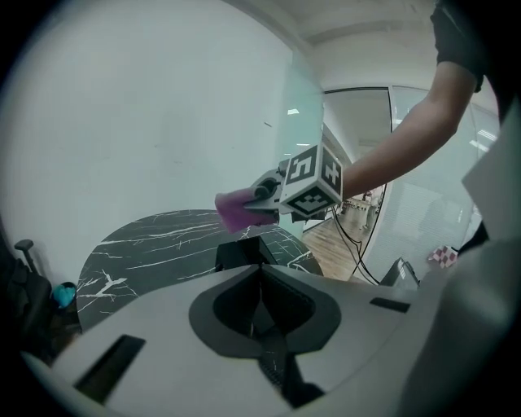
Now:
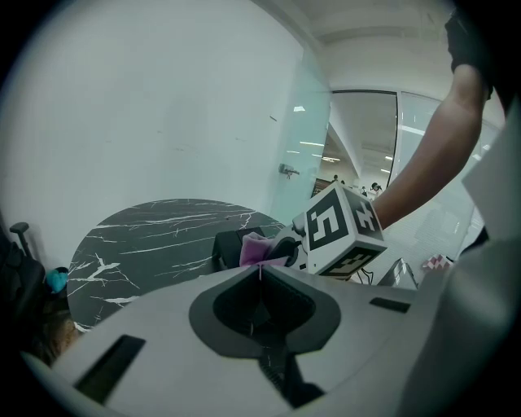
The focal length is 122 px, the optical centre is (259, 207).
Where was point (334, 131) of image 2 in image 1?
[329, 131]
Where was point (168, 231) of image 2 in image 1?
[171, 244]
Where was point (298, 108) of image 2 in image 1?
[292, 111]
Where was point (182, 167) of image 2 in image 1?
[181, 179]
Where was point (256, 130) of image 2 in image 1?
[251, 138]
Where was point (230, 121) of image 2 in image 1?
[226, 131]
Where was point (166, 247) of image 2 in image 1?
[170, 260]
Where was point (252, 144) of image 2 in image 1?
[249, 151]
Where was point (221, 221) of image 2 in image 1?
[222, 230]
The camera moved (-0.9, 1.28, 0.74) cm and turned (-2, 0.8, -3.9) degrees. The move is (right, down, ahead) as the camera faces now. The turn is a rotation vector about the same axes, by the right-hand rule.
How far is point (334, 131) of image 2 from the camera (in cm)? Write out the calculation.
In image 1: (329, 131)
Lens distortion: too large to triangulate
Estimated depth ≈ 211.8 cm
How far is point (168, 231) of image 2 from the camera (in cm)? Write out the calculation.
In image 1: (171, 244)
Lens distortion: too large to triangulate
Estimated depth ≈ 34.9 cm
